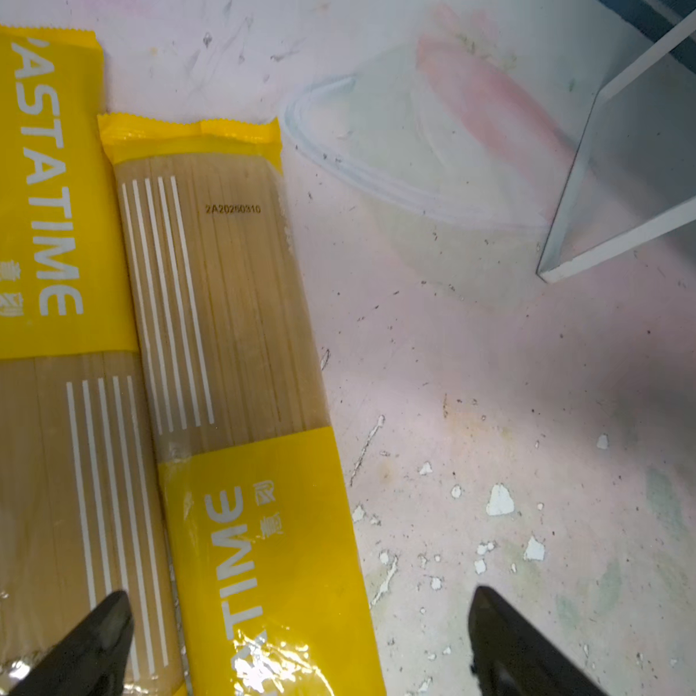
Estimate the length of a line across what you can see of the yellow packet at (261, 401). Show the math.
Real size ≈ 7.9 cm
Endpoints: (151, 419), (324, 391)
Apparent size = sqrt((324 - 151)^2 + (419 - 391)^2) = 175 px
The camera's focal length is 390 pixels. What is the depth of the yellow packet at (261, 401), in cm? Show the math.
Depth = focal length * real size / apparent size = 390 * 7.9 / 175 = 17.6 cm
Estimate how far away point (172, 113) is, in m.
0.22
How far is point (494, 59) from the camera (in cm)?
31.3
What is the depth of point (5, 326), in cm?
15.3
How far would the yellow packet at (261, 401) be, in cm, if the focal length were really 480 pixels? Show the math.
Depth = focal length * real size / apparent size = 480 * 7.9 / 175 = 21.7 cm
